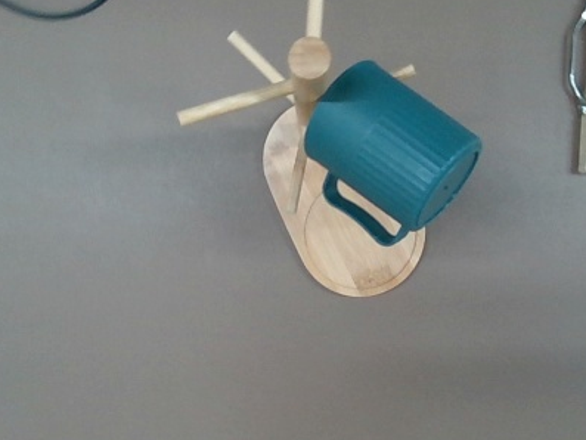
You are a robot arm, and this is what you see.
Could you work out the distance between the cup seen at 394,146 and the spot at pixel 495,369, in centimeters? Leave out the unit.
36.4
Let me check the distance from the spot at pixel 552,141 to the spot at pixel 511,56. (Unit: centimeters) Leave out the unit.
10.0
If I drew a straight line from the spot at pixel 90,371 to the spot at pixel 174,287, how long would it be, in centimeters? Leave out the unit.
13.5
